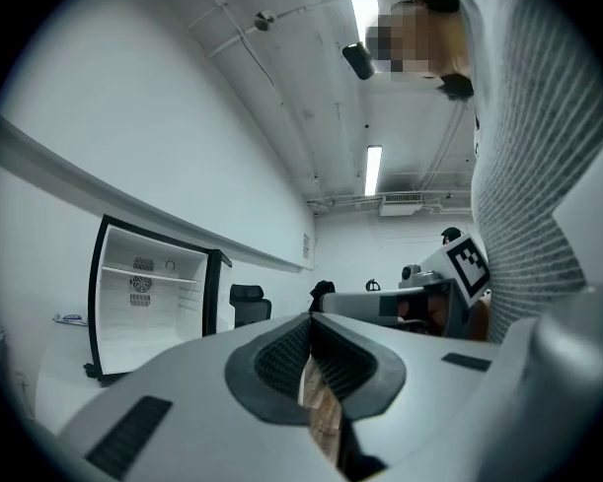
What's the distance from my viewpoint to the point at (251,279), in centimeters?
186.2 centimeters
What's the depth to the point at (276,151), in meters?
2.261 meters
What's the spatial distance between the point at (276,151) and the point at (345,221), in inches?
105.4 inches
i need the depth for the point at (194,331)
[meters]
0.489 meters
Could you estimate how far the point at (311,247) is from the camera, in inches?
157.6 inches
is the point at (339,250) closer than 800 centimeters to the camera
yep
